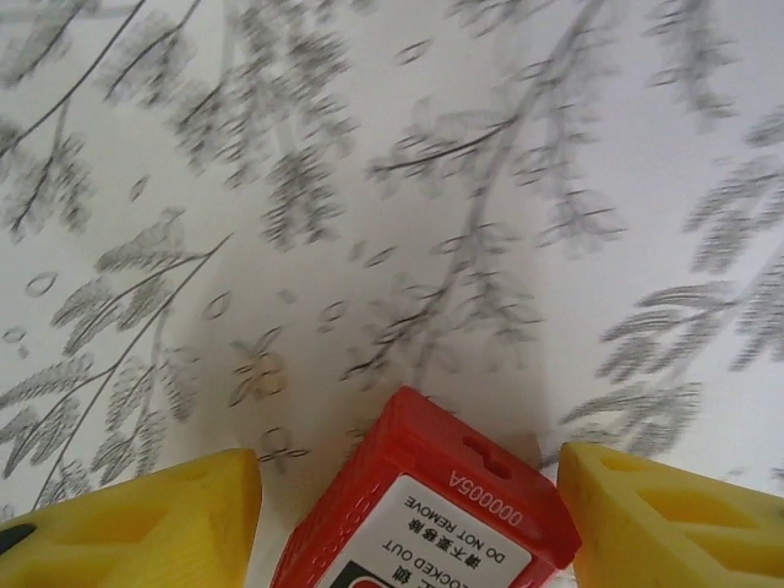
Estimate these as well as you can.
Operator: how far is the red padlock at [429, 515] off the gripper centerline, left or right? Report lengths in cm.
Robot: 0.4 to the right
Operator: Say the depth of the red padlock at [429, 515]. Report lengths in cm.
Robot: 8.1
